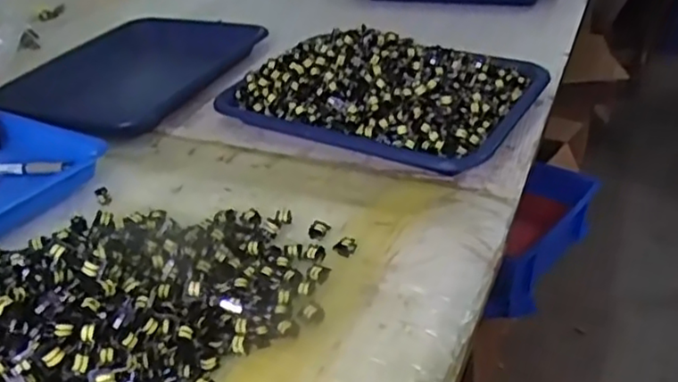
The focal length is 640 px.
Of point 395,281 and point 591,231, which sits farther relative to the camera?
point 591,231

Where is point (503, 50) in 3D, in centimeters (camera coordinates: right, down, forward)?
(27.2, -23.2, 104.9)

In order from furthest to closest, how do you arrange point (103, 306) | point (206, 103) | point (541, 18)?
point (541, 18), point (206, 103), point (103, 306)

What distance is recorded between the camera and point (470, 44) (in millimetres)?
1057

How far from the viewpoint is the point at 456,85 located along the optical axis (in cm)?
67.5

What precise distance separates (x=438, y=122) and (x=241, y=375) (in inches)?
13.31

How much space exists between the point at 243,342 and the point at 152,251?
0.096 m

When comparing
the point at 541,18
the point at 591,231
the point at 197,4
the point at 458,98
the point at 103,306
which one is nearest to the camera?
the point at 103,306

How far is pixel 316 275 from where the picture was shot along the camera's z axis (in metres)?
0.470

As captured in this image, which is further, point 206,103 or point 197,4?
point 197,4

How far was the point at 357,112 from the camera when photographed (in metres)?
0.666

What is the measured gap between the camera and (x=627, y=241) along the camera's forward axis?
156.3 centimetres

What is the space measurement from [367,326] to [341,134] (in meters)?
0.274

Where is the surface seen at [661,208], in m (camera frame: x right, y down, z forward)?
(0.818, 0.044, 1.612)

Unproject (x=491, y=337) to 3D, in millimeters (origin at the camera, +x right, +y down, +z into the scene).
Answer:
(304, 293, 1268)

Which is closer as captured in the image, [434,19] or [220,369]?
[220,369]

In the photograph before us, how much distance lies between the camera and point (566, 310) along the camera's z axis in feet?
4.332

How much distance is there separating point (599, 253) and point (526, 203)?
67.0 cm

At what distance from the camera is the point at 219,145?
28.28 inches

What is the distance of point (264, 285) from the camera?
458 mm

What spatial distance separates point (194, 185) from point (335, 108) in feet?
0.560

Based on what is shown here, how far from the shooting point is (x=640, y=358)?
1266 mm

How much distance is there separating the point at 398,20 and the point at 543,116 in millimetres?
435
